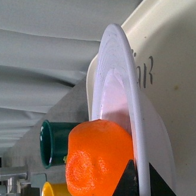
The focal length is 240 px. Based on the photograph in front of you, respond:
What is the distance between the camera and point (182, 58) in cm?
20.3

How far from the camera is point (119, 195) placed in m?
0.07

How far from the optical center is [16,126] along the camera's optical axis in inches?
28.30

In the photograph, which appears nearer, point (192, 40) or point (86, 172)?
point (86, 172)

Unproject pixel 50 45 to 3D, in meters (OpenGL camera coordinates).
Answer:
(-0.060, 0.067, -0.311)

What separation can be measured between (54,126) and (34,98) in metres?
0.17

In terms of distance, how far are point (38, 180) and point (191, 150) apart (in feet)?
1.89

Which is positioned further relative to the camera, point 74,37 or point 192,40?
point 74,37

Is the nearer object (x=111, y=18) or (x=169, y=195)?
(x=169, y=195)

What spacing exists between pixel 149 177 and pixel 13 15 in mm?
209

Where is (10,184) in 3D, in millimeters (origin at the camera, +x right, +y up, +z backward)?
(-292, -291, -796)

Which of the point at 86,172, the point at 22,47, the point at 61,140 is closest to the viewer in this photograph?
the point at 86,172

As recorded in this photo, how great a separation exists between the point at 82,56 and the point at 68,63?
0.03 m

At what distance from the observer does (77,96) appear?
1.483 feet

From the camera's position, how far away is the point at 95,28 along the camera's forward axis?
276 mm

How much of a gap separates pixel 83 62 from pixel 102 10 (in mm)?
127

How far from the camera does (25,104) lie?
529mm

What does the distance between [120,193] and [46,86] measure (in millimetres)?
425

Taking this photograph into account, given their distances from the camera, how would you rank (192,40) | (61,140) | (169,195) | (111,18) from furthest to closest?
(61,140) → (111,18) → (192,40) → (169,195)

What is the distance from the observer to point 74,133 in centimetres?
16.9

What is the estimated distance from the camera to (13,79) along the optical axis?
0.44 metres

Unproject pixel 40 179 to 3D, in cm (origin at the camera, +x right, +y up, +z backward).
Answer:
(-15.7, -22.3, -64.8)

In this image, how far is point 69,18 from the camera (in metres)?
0.25
